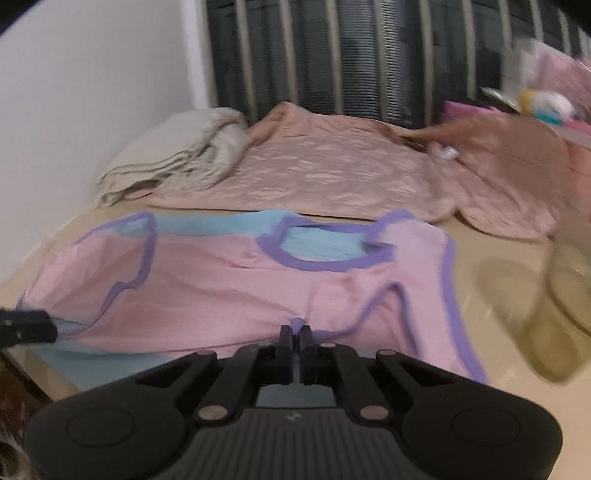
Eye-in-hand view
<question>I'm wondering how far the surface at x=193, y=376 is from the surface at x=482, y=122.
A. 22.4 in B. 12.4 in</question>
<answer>A</answer>
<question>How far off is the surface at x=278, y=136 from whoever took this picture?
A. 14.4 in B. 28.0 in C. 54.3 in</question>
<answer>B</answer>
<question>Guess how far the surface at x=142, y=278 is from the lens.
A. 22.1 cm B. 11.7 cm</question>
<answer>A</answer>
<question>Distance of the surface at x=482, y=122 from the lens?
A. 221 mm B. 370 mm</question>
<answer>B</answer>
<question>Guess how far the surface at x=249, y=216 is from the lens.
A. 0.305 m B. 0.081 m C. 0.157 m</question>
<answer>A</answer>
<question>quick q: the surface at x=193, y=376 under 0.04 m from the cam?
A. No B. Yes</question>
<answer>A</answer>
